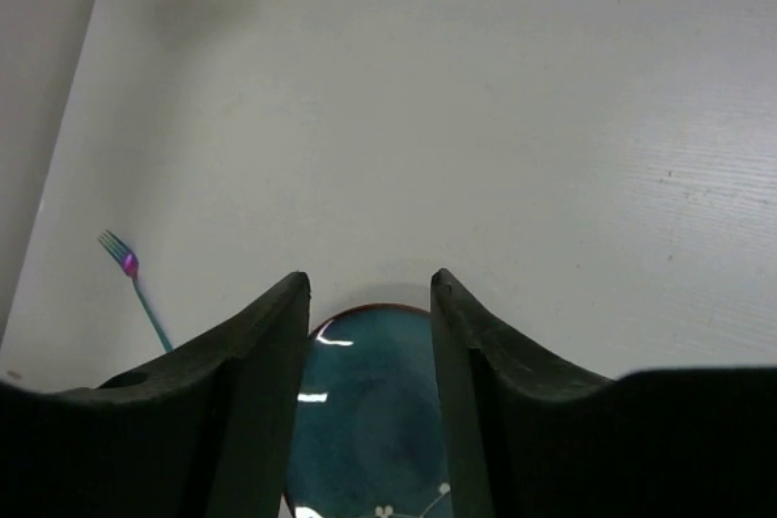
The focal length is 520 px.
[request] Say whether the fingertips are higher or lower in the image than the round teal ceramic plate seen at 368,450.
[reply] Higher.
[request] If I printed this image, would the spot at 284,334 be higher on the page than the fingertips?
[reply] No.
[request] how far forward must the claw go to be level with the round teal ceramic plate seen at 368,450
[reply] Approximately 3.9 centimetres.
